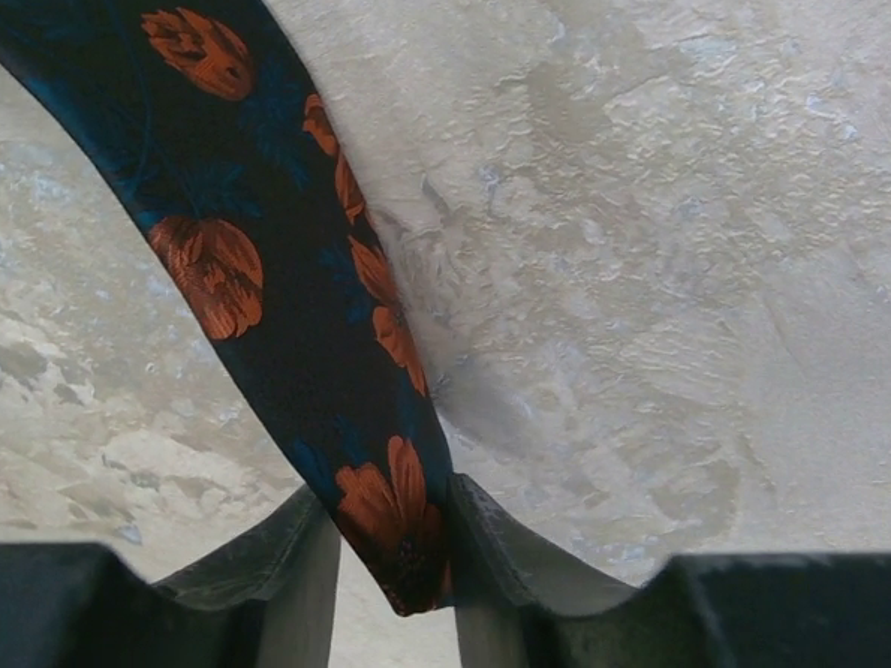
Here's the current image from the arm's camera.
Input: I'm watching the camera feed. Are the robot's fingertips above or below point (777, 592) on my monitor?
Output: The robot's fingertips appear above point (777, 592) in the photo.
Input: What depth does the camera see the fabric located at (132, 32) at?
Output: Measured from the camera, the fabric located at (132, 32) is 11.9 centimetres away.
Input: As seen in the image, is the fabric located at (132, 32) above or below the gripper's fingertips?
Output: In the image, the fabric located at (132, 32) is above the gripper's fingertips.
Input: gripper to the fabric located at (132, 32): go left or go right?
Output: From the hand's current position, the fabric located at (132, 32) is to the left.
